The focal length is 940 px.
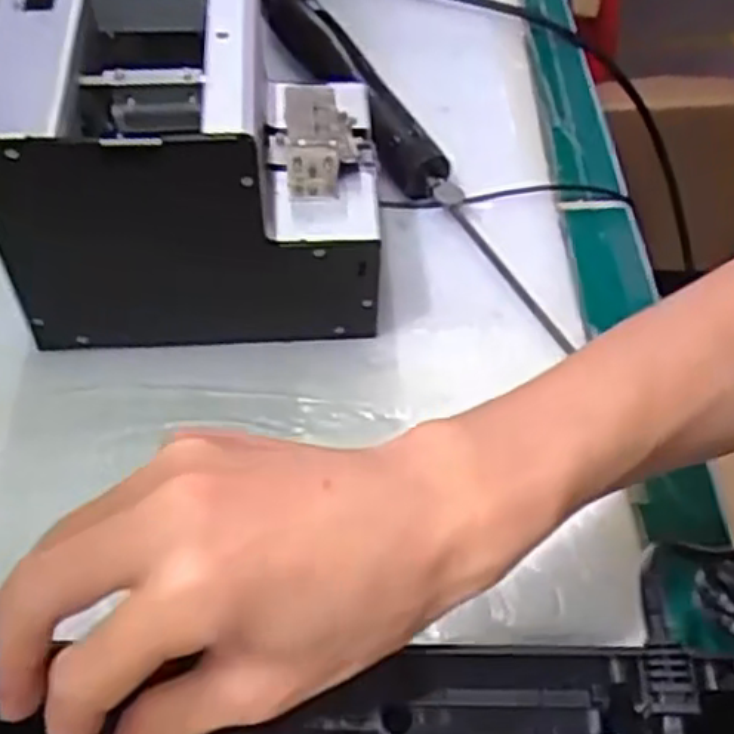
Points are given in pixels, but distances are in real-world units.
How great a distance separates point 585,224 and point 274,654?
15.89 inches

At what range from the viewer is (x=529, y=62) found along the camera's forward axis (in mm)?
655

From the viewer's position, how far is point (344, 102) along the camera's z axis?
498 millimetres

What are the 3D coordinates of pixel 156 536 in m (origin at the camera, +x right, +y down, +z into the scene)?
(-0.051, 0.041, 0.227)

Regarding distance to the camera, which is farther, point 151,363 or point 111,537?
point 151,363

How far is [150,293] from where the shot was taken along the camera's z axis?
47.0 cm

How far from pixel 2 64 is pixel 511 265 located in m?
0.28

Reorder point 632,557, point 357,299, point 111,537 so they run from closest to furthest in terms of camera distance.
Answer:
1. point 111,537
2. point 632,557
3. point 357,299

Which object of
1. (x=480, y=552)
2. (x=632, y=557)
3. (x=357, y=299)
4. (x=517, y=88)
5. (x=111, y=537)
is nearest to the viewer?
(x=111, y=537)

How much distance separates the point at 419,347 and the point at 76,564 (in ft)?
0.97

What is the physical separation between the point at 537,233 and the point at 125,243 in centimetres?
24.1

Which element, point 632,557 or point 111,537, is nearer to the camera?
point 111,537

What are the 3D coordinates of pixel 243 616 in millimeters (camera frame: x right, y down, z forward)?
(-29, 59, 224)

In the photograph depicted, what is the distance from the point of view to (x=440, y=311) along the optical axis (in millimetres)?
523

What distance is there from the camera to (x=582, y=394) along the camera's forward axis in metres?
0.30

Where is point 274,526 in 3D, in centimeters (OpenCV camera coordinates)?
(-2.3, 3.9, 23.2)

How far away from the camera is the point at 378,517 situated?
0.25 meters

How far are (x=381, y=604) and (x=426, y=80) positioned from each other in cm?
46.5

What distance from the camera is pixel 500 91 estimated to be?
640 millimetres

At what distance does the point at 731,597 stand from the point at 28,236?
1.108ft

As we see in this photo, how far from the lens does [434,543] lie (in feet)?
0.82

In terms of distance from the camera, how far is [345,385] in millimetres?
487
